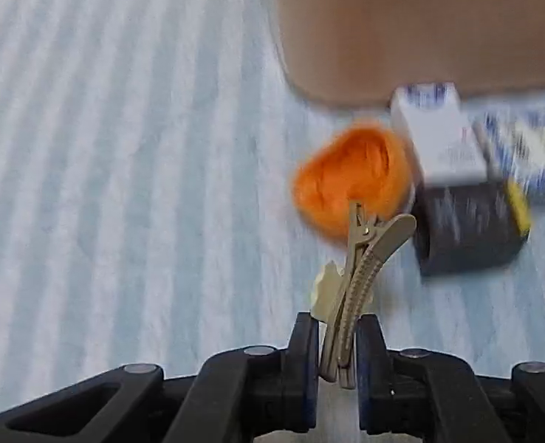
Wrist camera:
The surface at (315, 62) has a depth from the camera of 25 cm.
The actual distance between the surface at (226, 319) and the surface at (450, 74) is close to 16 cm.
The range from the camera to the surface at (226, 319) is 22 cm.
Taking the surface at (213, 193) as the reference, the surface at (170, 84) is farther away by 4 cm.
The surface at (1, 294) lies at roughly 22 cm from the camera.
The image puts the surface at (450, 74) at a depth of 26 cm.
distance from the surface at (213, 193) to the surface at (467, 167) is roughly 11 cm
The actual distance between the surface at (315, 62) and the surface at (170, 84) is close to 8 cm.
